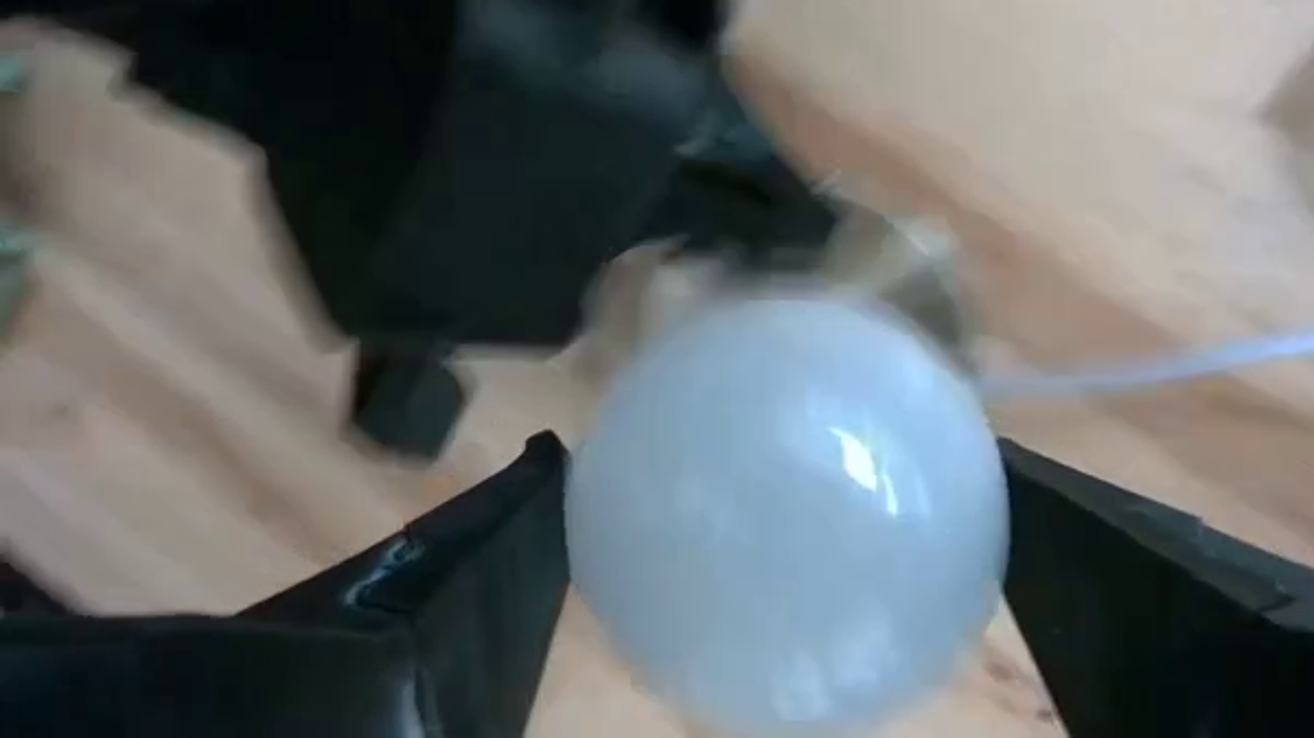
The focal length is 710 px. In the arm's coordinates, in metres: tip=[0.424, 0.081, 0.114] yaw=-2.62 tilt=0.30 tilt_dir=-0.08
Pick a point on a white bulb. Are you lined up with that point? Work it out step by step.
White bulb: pixel (785, 498)
Going straight down, the gripper lands at: (779, 469)
Error right in the picture ≈ 0.004 m
Error up in the picture ≈ 0.007 m (measured parallel to the ground, though from here the point appears below the landing spot)
Picture right, in the arm's axes = (cos(yaw), sin(yaw)) = (cos(-2.62), sin(-2.62)) = (-0.867, -0.498)
Picture up, in the arm's axes = (-sin(yaw), cos(yaw)) = (0.498, -0.867)
Move = error right × picture right + error up × picture up = 0.004 × (-0.867, -0.498) + 0.007 × (0.498, -0.867) = (0.000, -0.008) m
New position = tip + move = (0.424, 0.081) + (0.000, -0.008) = (0.424, 0.073) m
Distance to move = √(0.000² + (-0.008)²) = 0.008 m
Lined up (within 0.02 m)? 0.008 < 0.02, so yes
